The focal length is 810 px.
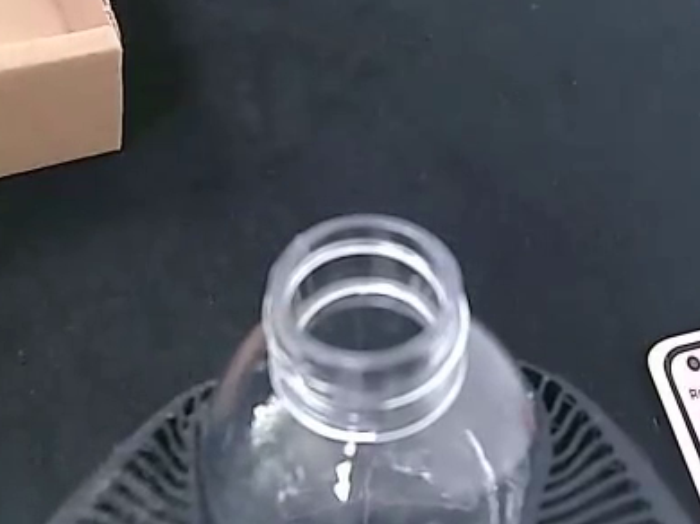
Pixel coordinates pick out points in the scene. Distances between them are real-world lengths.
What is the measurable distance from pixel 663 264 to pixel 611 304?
0.088ft

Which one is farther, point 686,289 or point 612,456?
point 686,289

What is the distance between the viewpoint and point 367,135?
27.2cm

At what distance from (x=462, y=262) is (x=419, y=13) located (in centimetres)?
9.6

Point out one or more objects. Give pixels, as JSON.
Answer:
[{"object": "clear bottle", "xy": [365, 438]}]

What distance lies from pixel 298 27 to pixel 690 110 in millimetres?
151

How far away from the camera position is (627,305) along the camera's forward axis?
0.271m

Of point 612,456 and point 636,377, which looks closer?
point 612,456

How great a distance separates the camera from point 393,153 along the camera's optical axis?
271 millimetres

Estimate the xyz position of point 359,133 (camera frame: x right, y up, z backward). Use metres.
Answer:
(0.003, 0.043, -0.271)

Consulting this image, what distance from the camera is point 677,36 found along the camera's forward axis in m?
0.315

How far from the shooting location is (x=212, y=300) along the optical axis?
0.243m

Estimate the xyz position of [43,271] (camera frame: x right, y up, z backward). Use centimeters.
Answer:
(-8.6, -0.3, -23.5)

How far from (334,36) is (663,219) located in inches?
5.23

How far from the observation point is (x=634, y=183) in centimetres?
28.7

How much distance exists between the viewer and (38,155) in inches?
9.42

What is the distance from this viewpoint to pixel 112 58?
21.7 cm
